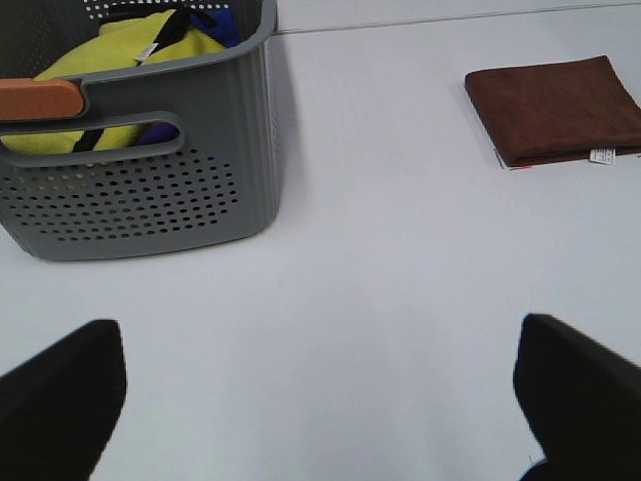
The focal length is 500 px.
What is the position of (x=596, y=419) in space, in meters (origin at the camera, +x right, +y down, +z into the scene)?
(0.049, 0.032, 0.093)

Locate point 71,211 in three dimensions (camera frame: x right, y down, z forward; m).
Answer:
(-0.184, -0.021, 0.376)

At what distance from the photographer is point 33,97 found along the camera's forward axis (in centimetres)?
28.2

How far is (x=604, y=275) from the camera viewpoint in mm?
416

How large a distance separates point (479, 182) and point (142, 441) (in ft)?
1.168

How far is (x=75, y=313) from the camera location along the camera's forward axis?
1.318 ft

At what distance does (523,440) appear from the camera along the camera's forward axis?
34.0 cm

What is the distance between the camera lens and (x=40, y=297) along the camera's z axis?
410 mm

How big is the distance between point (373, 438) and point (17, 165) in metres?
0.291

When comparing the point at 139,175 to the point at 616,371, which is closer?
the point at 616,371

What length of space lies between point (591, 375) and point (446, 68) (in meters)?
0.560

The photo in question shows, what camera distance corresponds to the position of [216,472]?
1.084ft

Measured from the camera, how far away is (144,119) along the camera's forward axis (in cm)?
30.9

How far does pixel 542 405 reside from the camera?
0.111m

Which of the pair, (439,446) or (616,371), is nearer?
(616,371)

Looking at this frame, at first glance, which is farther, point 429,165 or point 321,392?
point 429,165

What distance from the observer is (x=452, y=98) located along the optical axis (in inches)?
22.01

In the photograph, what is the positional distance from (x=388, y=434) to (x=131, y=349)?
0.195 meters

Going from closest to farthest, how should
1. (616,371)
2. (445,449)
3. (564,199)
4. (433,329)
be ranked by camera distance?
(616,371)
(445,449)
(433,329)
(564,199)

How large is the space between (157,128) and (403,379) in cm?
25.4

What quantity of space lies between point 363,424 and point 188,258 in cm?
19.7

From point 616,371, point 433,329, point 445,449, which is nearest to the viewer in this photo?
point 616,371

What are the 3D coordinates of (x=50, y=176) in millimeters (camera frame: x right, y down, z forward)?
(-182, -43, 343)
